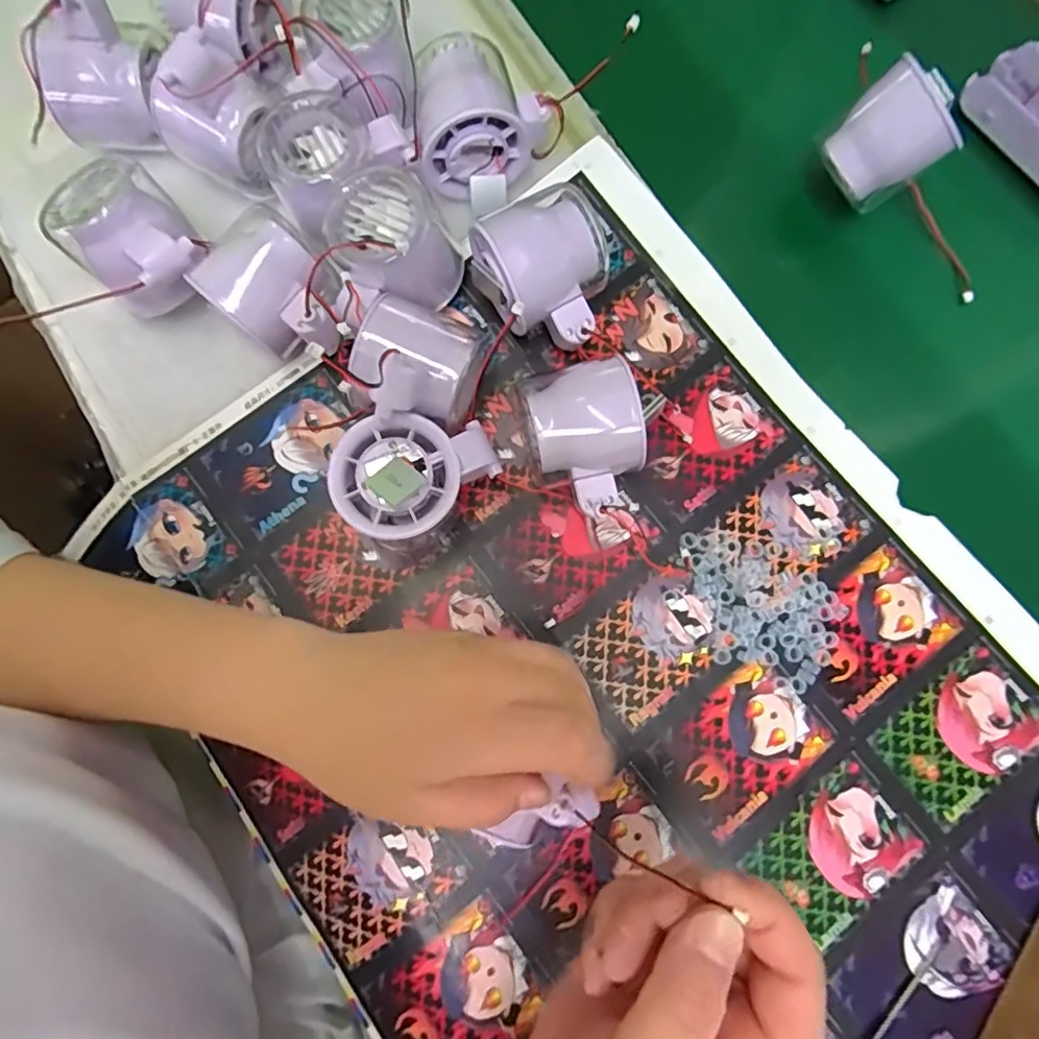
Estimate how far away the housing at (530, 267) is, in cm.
32.1
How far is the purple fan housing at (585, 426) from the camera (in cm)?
30.6
